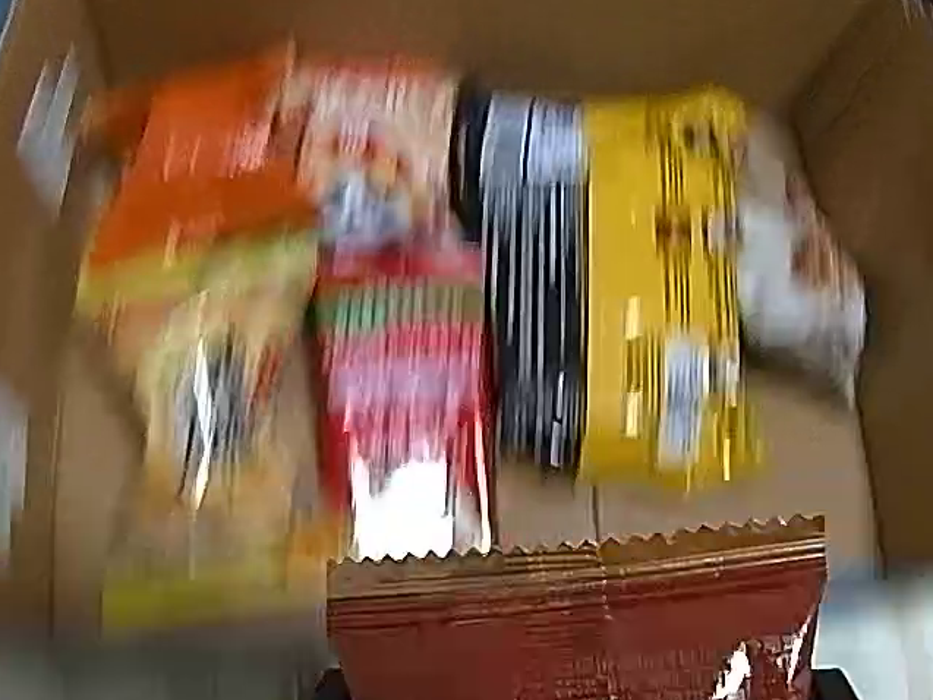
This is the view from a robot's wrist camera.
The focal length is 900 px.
[request] From the middle of the image, which direction, right or left, should a sideways sweep go so that it meets the yellow panda snack bag at (665, 158) on its way to the border?
[reply] right
[request] Panning which way, right or left, would carry the yellow panda snack bag at (665, 158) out of view before it ever reaches the centre?
[reply] left
